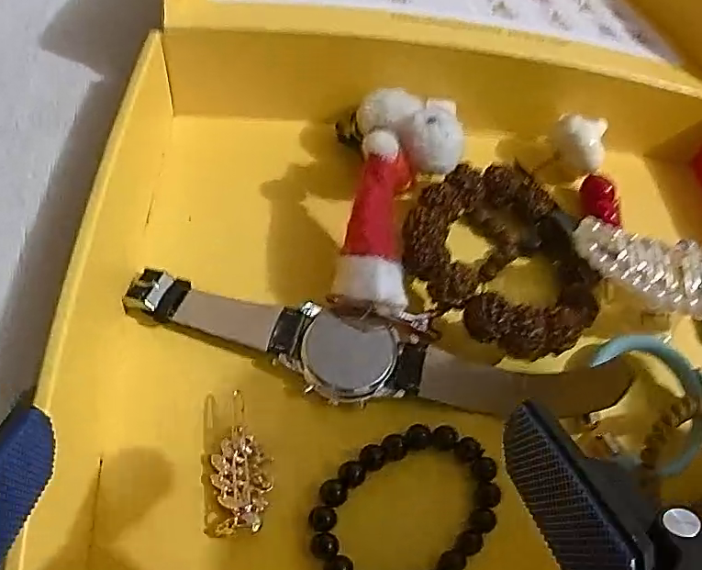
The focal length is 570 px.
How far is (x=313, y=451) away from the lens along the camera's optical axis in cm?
19.9

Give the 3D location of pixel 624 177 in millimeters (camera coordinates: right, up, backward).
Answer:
(159, 58, -295)

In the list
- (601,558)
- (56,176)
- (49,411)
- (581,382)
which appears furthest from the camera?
(56,176)

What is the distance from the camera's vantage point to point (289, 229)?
0.247 m

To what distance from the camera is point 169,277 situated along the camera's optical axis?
221 mm

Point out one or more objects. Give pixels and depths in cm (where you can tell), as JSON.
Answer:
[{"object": "silver watch", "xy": [349, 352], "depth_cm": 20.9}, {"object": "gold hair clip", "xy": [236, 472], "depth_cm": 18.9}, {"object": "open yellow box", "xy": [119, 247], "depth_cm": 20.5}, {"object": "black bead bracelet", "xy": [404, 504]}, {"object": "Santa-hat charm", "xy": [376, 238], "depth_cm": 21.0}, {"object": "brown bead bracelet", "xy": [495, 247]}]

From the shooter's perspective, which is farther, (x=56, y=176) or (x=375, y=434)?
(x=56, y=176)

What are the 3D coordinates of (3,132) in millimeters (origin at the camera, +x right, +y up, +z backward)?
(-178, 78, -246)

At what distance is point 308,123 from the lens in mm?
283

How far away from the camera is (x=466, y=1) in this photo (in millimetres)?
284

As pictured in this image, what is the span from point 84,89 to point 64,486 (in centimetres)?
20.4

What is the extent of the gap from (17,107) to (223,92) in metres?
0.114

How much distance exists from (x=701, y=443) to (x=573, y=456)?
15.6 centimetres

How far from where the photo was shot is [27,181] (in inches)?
9.11

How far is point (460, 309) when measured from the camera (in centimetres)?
21.8

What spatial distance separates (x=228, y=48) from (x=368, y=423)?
0.584 ft

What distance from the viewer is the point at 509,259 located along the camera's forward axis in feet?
0.806

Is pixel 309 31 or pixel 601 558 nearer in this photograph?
pixel 601 558
